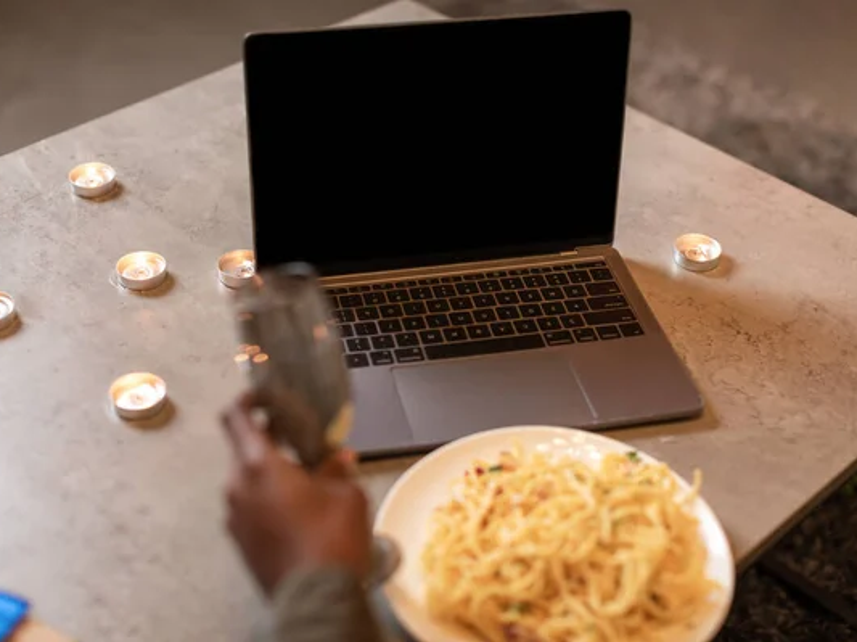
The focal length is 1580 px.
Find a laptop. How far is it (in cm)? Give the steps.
Pixel: (462, 221)
Endpoints: (340, 31), (590, 427)
Apparent size = √((590 − 340)² + (427 − 31)²) = 468 px
Physical size ≈ 36.5 cm
Distance from the camera = focal length × physical size / apparent size = 1580 × 36.5 / 468 = 123.2 cm
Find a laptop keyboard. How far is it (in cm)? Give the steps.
Pixel: (481, 312)
Endpoints: (340, 325), (626, 300)
Apparent size = √((626 − 340)² + (325 − 300)²) = 287 px
Physical size ≈ 22.5 cm
Distance from the camera = focal length × physical size / apparent size = 1580 × 22.5 / 287 = 123.9 cm
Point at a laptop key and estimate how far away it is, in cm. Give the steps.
Pixel: (484, 346)
Endpoints: (426, 353), (542, 340)
Apparent size = √((542 − 426)² + (353 − 340)²) = 117 px
Physical size ≈ 8.9 cm
Distance from the camera = focal length × physical size / apparent size = 1580 × 8.9 / 117 = 120.2 cm
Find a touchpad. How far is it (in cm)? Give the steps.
Pixel: (491, 395)
Endpoints: (401, 401), (581, 390)
Apparent size = √((581 − 401)² + (401 − 390)²) = 180 px
Physical size ≈ 13.4 cm
Distance from the camera = focal length × physical size / apparent size = 1580 × 13.4 / 180 = 117.6 cm
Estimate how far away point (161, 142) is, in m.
1.45
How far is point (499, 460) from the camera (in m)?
1.11
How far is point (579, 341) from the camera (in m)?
1.22
